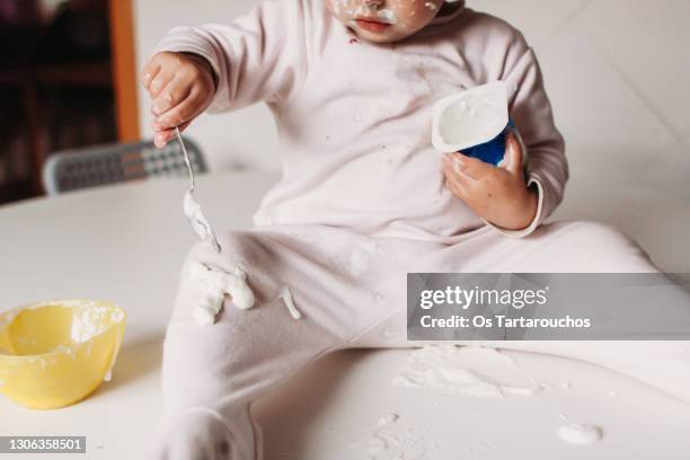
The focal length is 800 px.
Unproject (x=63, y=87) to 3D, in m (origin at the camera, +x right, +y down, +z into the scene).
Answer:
(-0.72, -0.36, 2.04)

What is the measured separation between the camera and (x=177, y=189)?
3.75 feet

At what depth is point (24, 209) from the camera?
3.50ft

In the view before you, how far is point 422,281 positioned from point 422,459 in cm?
20

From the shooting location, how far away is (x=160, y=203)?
3.55 feet

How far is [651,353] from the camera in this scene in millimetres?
571

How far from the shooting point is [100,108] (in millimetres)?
2076

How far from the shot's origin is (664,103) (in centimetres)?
117

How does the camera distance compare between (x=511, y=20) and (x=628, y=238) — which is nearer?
(x=628, y=238)

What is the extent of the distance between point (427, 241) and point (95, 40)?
153 cm

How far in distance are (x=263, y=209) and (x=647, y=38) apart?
2.34 feet

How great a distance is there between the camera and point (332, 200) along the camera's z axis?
701mm

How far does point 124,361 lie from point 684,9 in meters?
0.93

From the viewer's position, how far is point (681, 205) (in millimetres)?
948

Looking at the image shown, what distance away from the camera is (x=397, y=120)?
69 cm

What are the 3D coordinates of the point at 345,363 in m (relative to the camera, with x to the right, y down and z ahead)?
(0.00, 0.11, 0.63)

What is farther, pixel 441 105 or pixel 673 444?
pixel 441 105

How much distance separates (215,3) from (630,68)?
2.41ft

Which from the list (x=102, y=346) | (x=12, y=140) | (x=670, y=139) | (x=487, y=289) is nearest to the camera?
(x=102, y=346)

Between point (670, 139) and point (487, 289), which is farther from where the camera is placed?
point (670, 139)

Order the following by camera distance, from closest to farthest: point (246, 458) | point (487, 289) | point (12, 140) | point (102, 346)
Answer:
1. point (246, 458)
2. point (102, 346)
3. point (487, 289)
4. point (12, 140)

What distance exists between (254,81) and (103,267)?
0.29 metres

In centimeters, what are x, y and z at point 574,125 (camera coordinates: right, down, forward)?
(35, -16, 122)
